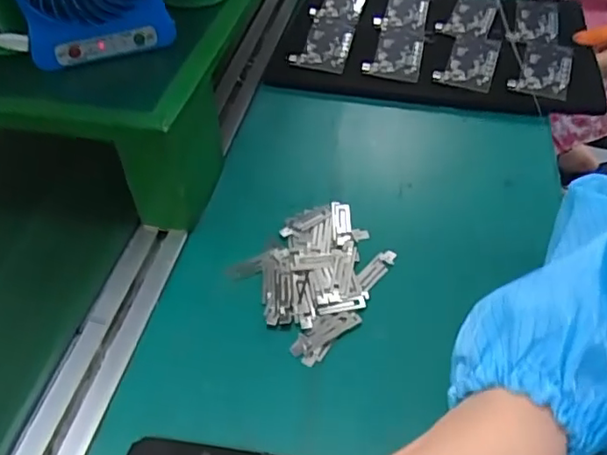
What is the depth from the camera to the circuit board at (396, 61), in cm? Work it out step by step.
Opposite edges: (362, 64), (420, 64)
Physical size parallel to the image plane ≈ 6.5 cm
Size in the image = 420 − 362 = 58 px
Focal length ≈ 600 px
Distance = focal length × physical size / size in the image = 600 × 6.5 / 58 = 67.2 cm
